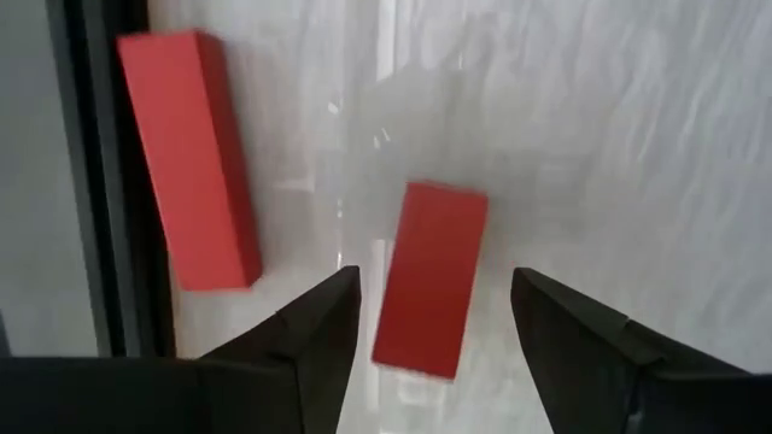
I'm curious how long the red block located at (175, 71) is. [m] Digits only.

0.086

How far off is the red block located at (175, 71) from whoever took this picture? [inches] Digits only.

4.9

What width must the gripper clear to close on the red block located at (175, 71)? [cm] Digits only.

3.1

